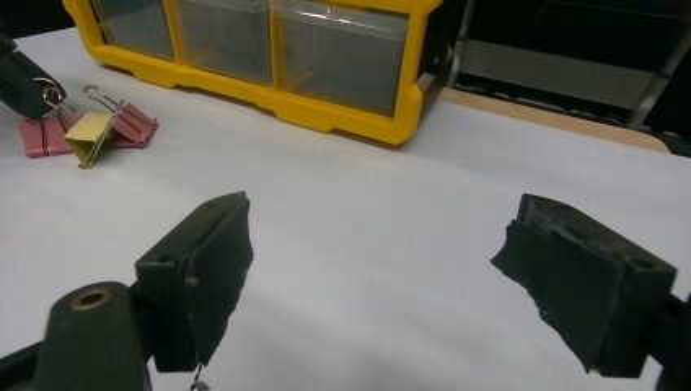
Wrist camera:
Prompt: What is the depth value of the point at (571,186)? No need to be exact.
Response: roughly 28 centimetres

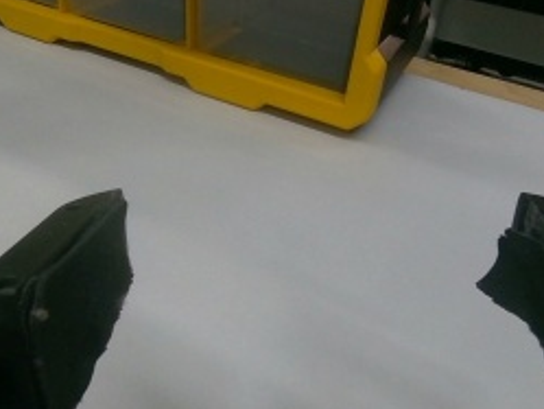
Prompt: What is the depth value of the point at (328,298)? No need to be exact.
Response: roughly 20 centimetres

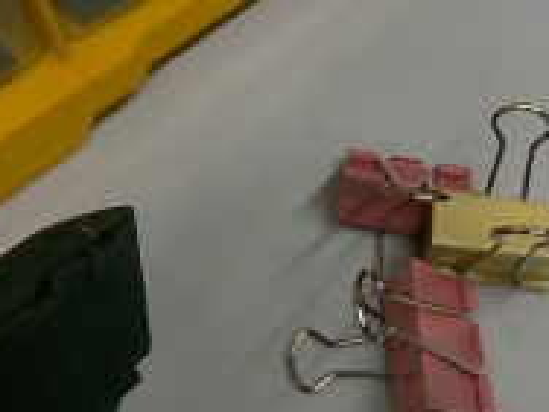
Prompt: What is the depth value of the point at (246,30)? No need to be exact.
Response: roughly 24 centimetres

